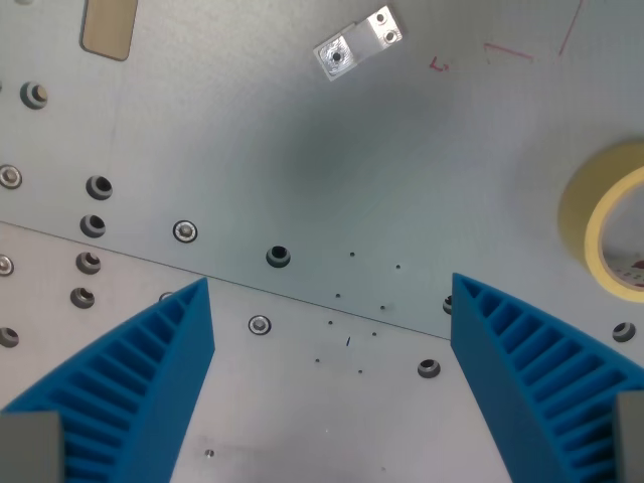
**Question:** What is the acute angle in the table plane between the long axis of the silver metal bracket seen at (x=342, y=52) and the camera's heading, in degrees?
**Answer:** 58

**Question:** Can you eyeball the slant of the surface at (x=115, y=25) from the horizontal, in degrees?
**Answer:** 2

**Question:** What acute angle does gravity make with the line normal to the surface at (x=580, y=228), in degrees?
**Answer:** 89

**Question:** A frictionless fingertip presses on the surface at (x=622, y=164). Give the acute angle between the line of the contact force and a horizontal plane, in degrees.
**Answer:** 4

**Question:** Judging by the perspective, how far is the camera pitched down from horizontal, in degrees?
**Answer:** 67

